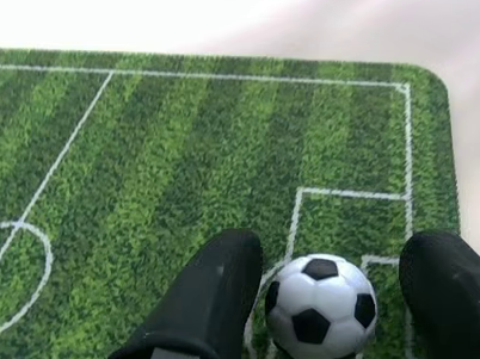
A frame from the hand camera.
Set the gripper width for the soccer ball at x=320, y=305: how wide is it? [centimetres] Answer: 2.3 cm
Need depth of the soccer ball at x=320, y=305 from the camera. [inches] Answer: 3.7 in
